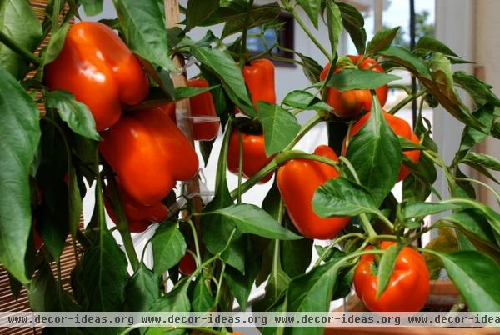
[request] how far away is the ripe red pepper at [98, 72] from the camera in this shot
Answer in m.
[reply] ~0.615 m.
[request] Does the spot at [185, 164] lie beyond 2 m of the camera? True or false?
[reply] False.
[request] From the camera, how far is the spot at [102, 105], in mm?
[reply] ~617 mm.
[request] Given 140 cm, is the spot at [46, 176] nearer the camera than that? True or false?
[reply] True.
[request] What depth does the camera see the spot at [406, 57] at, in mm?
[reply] ~672 mm.
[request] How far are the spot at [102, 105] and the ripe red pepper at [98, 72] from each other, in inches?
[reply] ~1.0 in.
